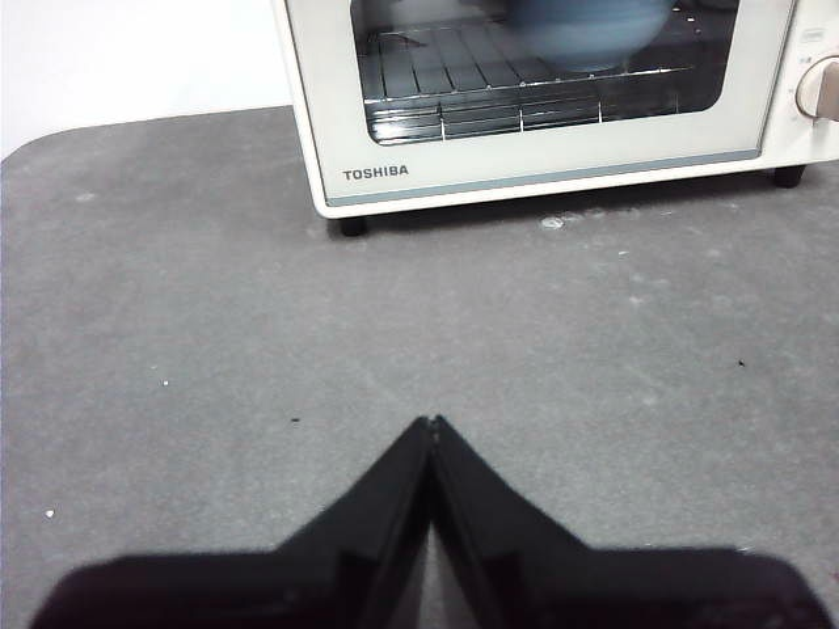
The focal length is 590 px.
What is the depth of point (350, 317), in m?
0.348
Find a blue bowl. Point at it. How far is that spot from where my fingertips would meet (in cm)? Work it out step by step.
Where the fingertips would meet: at (434, 458), depth ≈ 12.3 cm
Blue bowl: at (584, 36), depth ≈ 36.0 cm
Ahead = object depth − fingertip depth = 36.0 − 12.3 = 23.7 cm
Right of the fingertips ≈ 9.2 cm
Down from the fingertips ≈ -19.8 cm
Total distance = √(ahead² + right² + down²) = √(23.7² + 9.2² + (-19.8)²) = 32.2 cm
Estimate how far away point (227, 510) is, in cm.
24.6
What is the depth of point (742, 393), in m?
0.276
